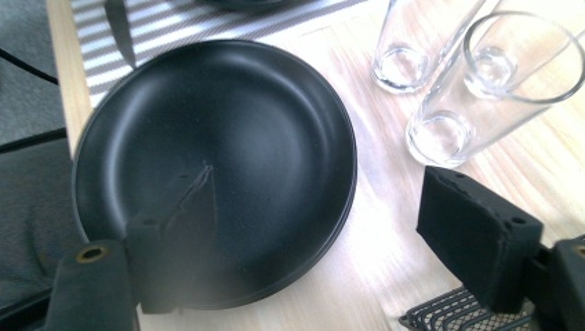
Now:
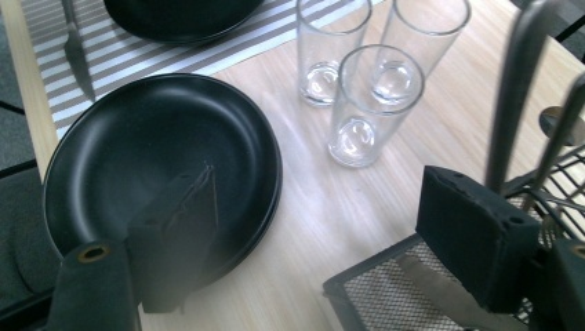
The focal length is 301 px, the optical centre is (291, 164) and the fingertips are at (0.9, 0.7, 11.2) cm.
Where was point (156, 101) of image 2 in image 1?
[208, 71]
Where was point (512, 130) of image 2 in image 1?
out of view
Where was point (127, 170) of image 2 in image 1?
[170, 148]
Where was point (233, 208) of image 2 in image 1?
[294, 204]
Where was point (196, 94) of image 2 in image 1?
[256, 65]
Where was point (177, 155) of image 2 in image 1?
[229, 135]
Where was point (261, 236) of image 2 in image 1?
[332, 242]
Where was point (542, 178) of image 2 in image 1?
out of view
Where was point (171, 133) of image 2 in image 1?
[223, 109]
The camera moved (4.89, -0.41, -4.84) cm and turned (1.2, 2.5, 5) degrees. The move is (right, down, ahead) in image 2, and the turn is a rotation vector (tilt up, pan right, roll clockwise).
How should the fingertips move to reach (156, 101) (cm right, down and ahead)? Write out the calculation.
Match in image 1: (208, 71)
Lens distortion: small
With the camera's turn undone = (208, 71) rotated by (-1.2, -2.5, -5) degrees = (187, 85)
Parallax in x = 187 − 156 = 31 px
Pixels from centre = 187 − 291 = -104 px
Depth = (focal length × move right − pixels from centre × move ahead) / parallax = (301 × 4.89 − (-104) × (-4.84)) / 31 = (1471.89 − 503.36) / 31 = 968.53 / 31 = 31.2 cm
Right of the camera = (x − centre x) × depth / focal length = (156 − 291) × 31.2 / 301 = -14.0 cm
Down from the camera = (y − centre y) × depth / focal length = (101 − 164) × 31.2 / 301 = -6.5 cm
Offset = (right, down, depth) − fingertips = (-14.0, -6.5, 31.2) − (0.9, 0.7, 11.2) = (-14.9, -7.2, 20.0) cm
Would the fingertips close on that exact spot? no
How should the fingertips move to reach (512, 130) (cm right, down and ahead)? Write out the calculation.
Match in image 1: out of view, so can't triangulate
Estimated depth ≈ 11.9 cm
Right of the camera = (x − centre x) × depth / focal length = (512 − 291) × 11.9 / 301 = 8.7 cm
Down from the camera = (y − centre y) × depth / focal length = (130 − 164) × 11.9 / 301 = -1.3 cm
Offset = (right, down, depth) − fingertips = (8.7, -1.3, 11.9) − (0.9, 0.7, 11.2) = (7.8, -2.0, 0.7) cm
Would the fingertips close on that exact spot? no
